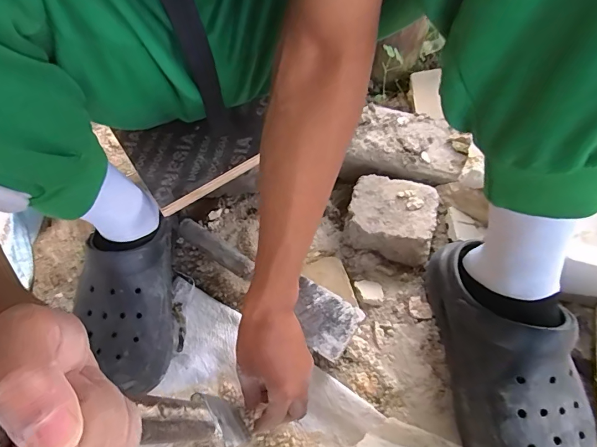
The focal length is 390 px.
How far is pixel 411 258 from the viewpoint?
0.50 m

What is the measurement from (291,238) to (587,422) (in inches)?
12.27

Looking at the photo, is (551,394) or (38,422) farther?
(551,394)

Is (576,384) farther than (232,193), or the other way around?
(232,193)

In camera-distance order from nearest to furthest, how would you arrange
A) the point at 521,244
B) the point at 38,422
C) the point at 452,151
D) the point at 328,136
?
the point at 38,422
the point at 328,136
the point at 521,244
the point at 452,151

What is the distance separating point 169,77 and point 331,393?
364 millimetres

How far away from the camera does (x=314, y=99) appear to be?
28.8cm

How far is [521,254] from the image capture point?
0.36m

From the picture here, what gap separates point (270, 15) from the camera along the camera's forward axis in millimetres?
343

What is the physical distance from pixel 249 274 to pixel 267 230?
0.504 feet

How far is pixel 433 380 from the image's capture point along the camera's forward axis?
17.31 inches

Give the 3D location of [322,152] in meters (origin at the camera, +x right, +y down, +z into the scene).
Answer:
(0.017, -0.054, 0.304)

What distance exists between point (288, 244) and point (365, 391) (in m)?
0.21

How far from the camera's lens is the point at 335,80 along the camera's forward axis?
0.28 meters

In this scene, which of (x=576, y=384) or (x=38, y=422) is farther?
(x=576, y=384)

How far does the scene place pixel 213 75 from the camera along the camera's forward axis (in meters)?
0.39

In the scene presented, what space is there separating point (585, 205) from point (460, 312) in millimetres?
162

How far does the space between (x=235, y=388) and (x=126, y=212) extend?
236 mm

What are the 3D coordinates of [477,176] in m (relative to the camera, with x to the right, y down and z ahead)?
(0.217, -0.058, 0.502)

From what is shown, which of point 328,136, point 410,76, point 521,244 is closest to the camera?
point 328,136

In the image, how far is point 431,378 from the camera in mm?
441

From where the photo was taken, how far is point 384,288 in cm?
49.9

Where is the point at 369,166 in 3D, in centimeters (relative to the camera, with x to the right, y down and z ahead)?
(9.5, -7.8, 55.3)
